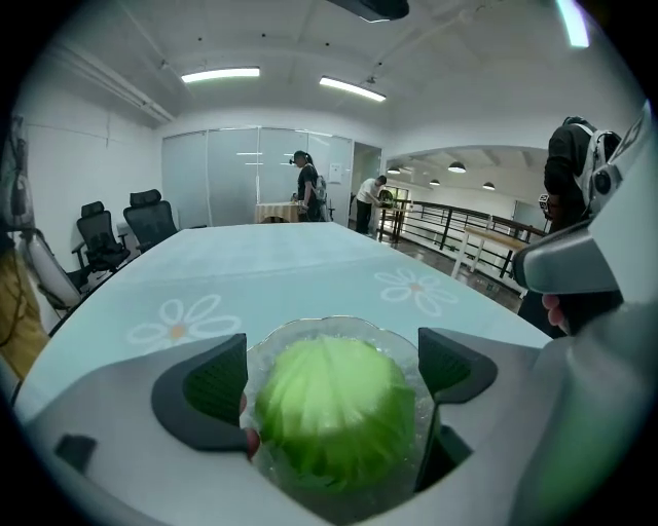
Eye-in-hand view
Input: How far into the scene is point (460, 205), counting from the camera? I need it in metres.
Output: 3.001 m
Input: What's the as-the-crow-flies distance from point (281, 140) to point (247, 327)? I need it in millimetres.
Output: 3604 mm
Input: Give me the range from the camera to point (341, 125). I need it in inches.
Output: 112.1 in
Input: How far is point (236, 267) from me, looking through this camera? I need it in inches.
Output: 12.8 in
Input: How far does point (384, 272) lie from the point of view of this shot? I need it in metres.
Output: 0.357 m
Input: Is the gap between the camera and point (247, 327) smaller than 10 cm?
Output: no
